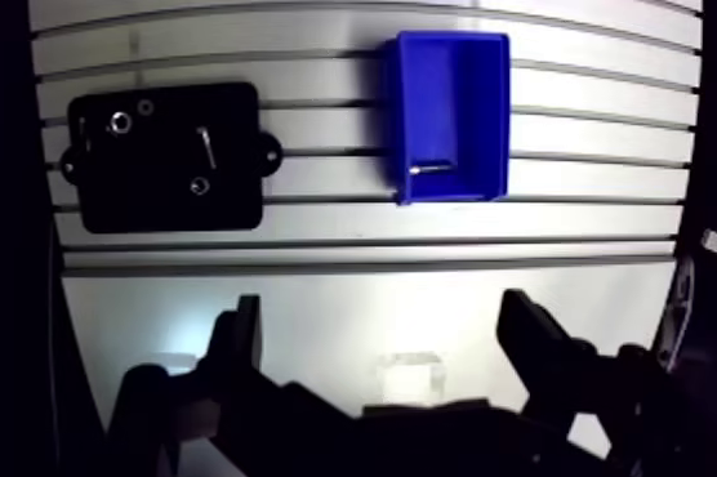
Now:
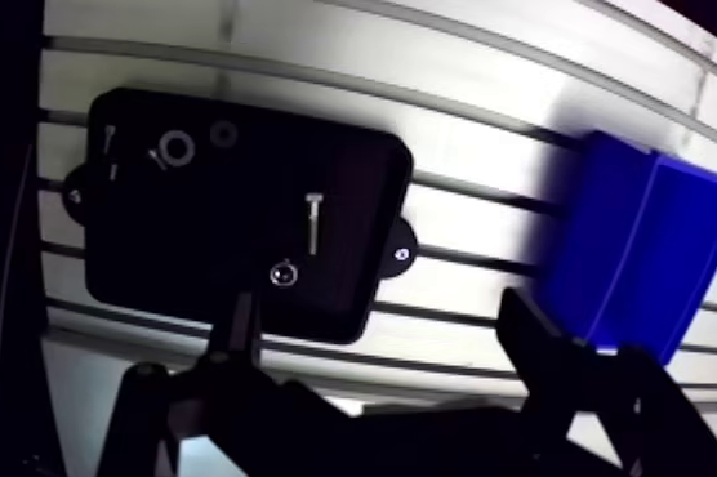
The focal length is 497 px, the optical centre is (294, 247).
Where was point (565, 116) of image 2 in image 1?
[360, 37]
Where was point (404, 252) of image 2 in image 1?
[272, 154]
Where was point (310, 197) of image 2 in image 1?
[199, 130]
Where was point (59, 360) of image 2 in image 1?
[75, 290]
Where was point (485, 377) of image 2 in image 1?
[376, 246]
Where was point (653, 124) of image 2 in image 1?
[439, 22]
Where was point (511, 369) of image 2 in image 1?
[398, 236]
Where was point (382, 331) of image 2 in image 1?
[282, 219]
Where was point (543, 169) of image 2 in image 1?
[360, 77]
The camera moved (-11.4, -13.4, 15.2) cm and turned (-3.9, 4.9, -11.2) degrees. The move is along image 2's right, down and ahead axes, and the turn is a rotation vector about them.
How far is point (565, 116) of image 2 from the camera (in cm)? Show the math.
In image 1: (360, 37)
Lens distortion: too large to triangulate
Depth by eye ≈ 28.8 cm
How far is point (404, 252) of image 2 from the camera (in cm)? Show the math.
In image 1: (272, 154)
Lens distortion: small
With the camera's turn undone = (272, 154) rotated by (3.9, -4.9, 11.2) degrees = (251, 111)
Parallax in x = 251 - 404 = -153 px
Pixels from centre = 251 - 294 = -43 px
Depth = (focal length * move right - pixels from centre * move ahead) / parallax = (497 * (-11.4) - (-43) * 15.2) / (-153) = (-5665.8 - (-653.6)) / (-153) = -5012.2 / (-153) = 32.8 cm
